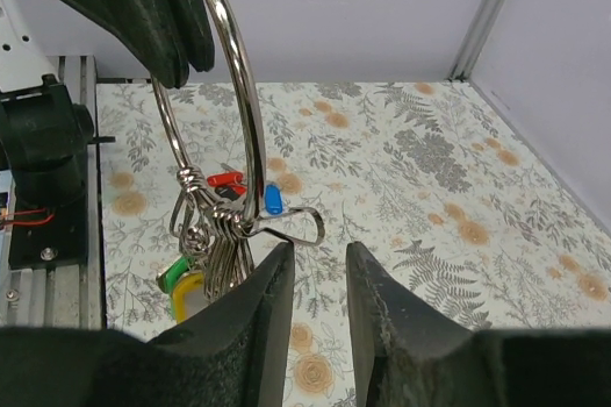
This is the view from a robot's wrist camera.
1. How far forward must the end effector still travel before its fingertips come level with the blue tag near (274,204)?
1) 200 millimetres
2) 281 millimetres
2)
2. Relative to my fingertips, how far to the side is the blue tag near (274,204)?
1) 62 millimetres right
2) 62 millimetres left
2)
